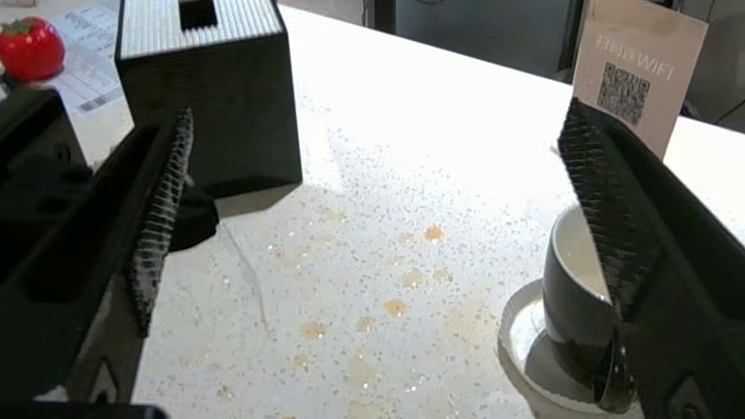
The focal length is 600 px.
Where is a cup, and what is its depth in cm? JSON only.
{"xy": [580, 317], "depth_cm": 33.5}
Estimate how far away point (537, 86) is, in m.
0.660
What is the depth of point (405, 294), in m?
0.451
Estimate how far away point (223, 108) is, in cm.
49.9
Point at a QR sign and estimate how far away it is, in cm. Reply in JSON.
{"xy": [625, 88], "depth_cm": 49.2}
